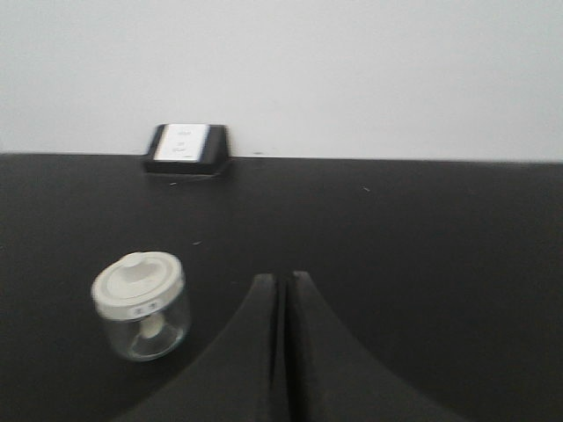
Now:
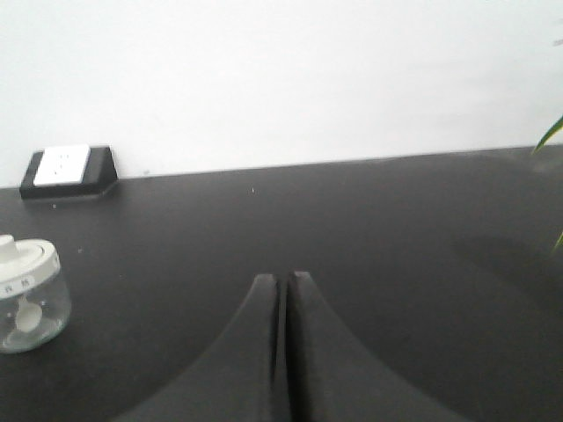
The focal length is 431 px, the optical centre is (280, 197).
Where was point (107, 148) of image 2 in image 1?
[223, 127]
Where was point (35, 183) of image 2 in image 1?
[157, 158]
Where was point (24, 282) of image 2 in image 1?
[152, 305]
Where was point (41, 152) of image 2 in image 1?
[165, 126]
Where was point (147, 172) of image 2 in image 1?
[259, 153]
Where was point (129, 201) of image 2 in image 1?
[242, 188]
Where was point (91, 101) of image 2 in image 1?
[212, 79]
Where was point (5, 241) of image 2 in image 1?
[138, 261]
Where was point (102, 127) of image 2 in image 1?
[220, 105]
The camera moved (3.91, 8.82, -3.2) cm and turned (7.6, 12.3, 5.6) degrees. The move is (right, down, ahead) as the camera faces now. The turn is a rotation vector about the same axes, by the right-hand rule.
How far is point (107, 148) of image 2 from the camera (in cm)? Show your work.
Same point in image 1: (223, 127)
Lens distortion: small
Without the rotation = (223, 127) rotated by (-7.6, -12.3, -5.6) degrees = (122, 193)
Shift in y = 193 - 148 = 45 px
Pixels from centre = 193 - 197 = -4 px
Depth = (focal length * move down - pixels from centre * move ahead) / shift = (431 * 8.82 - (-4) * (-3.2)) / 45 = (3801.42 - 12.8) / 45 = 3788.62 / 45 = 84.2 cm
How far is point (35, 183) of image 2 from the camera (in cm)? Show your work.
Same point in image 1: (157, 158)
Lens distortion: small
Without the rotation = (157, 158) rotated by (-7.6, -12.3, -5.6) degrees = (48, 233)
Shift in y = 233 - 183 = 50 px
Pixels from centre = 233 - 197 = 36 px
Depth = (focal length * move down - pixels from centre * move ahead) / shift = (431 * 8.82 - 36 * (-3.2)) / 50 = (3801.42 - (-115.2)) / 50 = 3916.62 / 50 = 78.3 cm
